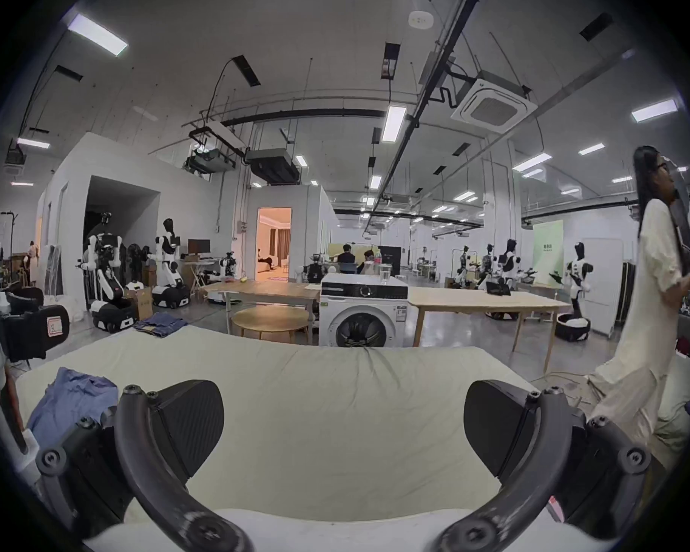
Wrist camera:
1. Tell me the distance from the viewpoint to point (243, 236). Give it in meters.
about 6.089 meters
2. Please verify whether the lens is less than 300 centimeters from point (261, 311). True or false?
true
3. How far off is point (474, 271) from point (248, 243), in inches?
about 278.4 inches
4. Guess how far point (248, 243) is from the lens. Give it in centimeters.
about 625.5 centimeters
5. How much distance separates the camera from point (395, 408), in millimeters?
about 559 millimeters
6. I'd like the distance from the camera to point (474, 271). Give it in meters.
about 5.861 meters
